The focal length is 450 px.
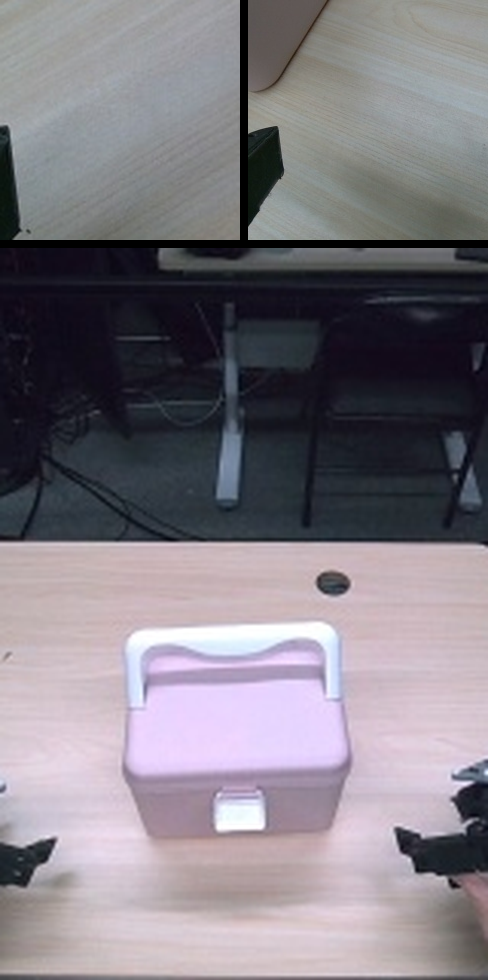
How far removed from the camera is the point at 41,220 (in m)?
0.13

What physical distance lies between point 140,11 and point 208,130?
4.5cm

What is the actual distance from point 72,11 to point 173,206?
0.07m

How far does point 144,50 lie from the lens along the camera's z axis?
139mm

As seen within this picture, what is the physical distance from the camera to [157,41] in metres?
0.14

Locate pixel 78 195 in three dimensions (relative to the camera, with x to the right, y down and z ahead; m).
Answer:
(-0.011, 0.021, 0.126)

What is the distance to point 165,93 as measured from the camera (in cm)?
13.3

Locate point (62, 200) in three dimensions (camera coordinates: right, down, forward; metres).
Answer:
(-0.015, 0.022, 0.127)

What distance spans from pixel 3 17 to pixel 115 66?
4.1 cm

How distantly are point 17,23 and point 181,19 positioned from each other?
0.05m

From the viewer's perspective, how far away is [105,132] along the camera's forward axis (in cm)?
13.2

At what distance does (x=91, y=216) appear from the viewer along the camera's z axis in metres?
0.12

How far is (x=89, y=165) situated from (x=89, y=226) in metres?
0.02

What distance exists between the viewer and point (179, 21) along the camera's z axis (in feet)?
0.46

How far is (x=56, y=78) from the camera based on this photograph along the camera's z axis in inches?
5.50

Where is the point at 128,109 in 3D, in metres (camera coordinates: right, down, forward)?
(0.003, -0.003, 0.133)

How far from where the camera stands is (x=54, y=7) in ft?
0.49

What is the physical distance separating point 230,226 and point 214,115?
0.03 metres
